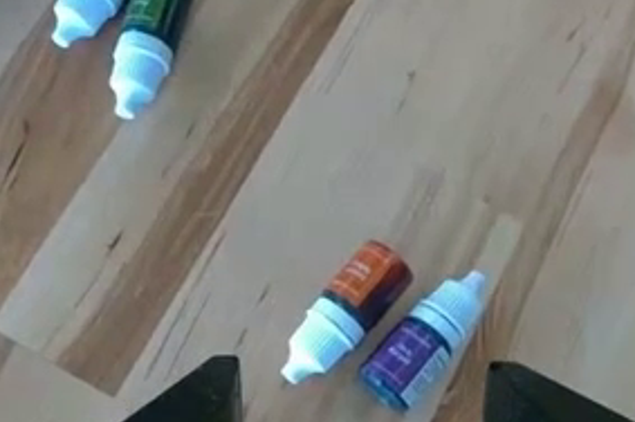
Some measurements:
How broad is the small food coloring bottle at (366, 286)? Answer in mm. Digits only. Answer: 17
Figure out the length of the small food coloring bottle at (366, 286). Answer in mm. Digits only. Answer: 49
